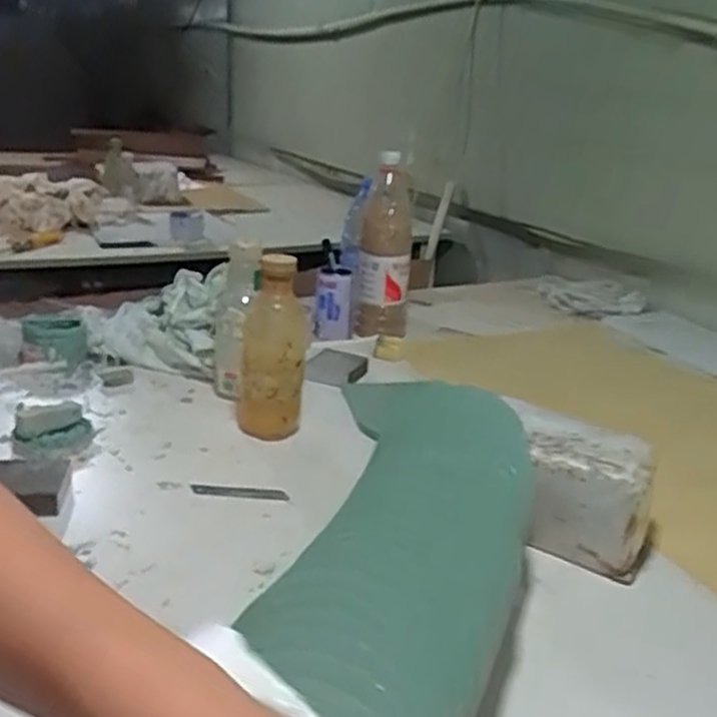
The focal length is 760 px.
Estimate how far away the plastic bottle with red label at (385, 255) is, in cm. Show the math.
Opposite edges: (393, 150), (377, 335)
Actual size ≈ 30.4 cm
Size in pixels = √((393 − 377)² + (335 − 150)²) = 186 px
Distance = focal length × actual size ÷ size in pixels = 760 × 30.4 ÷ 186 = 124.2 cm
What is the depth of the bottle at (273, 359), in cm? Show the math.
Opposite edges: (283, 253), (266, 439)
Actual size ≈ 21.6 cm
Size in pixels = √((283 − 266)² + (439 − 253)²) = 187 px
Distance = focal length × actual size ÷ size in pixels = 760 × 21.6 ÷ 187 = 87.8 cm
